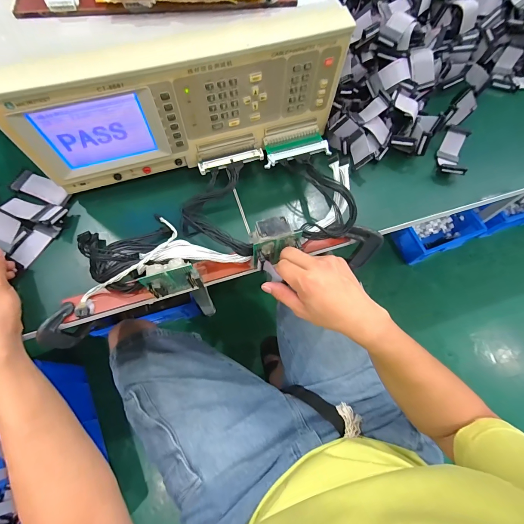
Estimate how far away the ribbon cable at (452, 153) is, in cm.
49.2
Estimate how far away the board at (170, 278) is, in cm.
37.2
